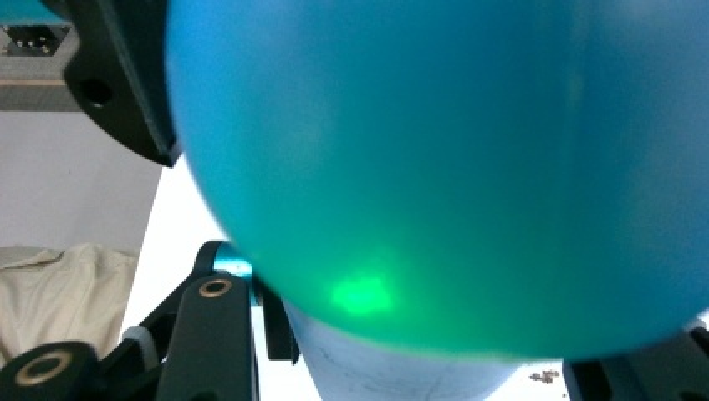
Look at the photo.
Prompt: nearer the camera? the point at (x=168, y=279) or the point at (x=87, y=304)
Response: the point at (x=168, y=279)

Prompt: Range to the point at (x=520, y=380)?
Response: 198 mm

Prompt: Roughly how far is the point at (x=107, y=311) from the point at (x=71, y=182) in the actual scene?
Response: 920 mm

